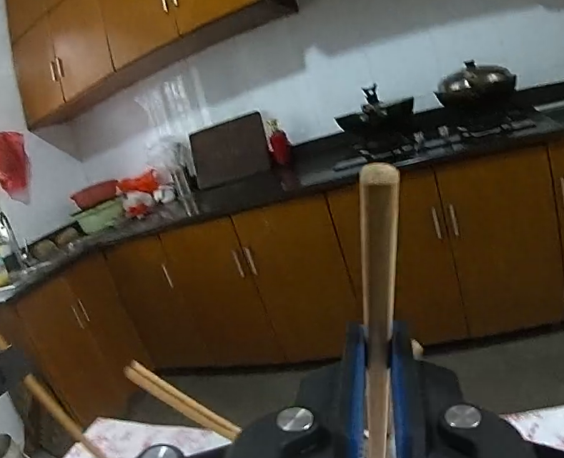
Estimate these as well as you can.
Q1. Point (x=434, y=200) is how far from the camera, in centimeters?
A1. 132.8 cm

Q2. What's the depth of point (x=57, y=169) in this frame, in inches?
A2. 94.3 in

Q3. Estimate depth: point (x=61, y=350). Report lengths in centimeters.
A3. 159.6 cm

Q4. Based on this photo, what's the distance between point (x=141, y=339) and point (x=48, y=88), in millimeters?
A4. 1373 mm

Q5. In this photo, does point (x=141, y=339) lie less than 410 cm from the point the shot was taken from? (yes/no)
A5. Yes

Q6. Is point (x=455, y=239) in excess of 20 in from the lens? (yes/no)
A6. Yes

